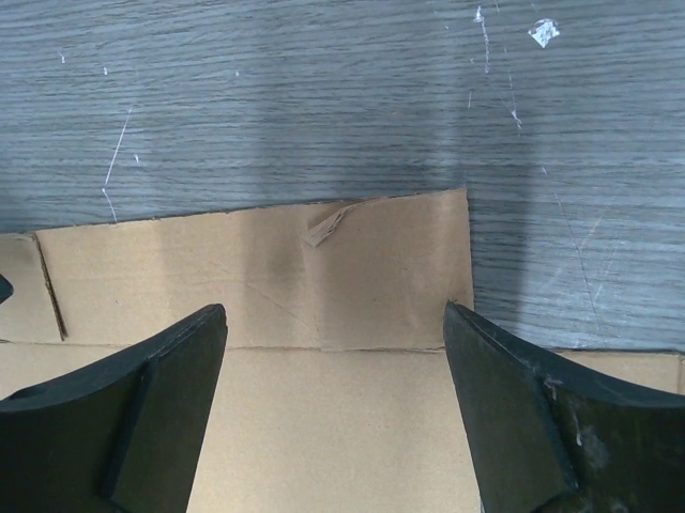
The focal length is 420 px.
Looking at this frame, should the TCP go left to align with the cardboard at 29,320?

yes

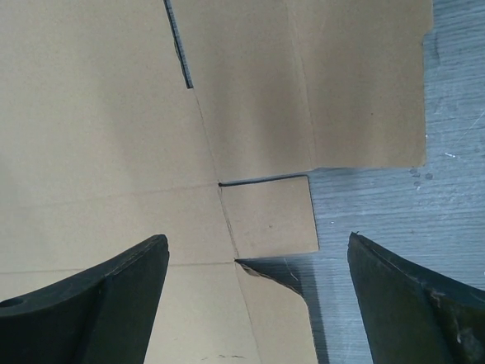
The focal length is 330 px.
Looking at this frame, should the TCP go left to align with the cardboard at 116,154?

yes

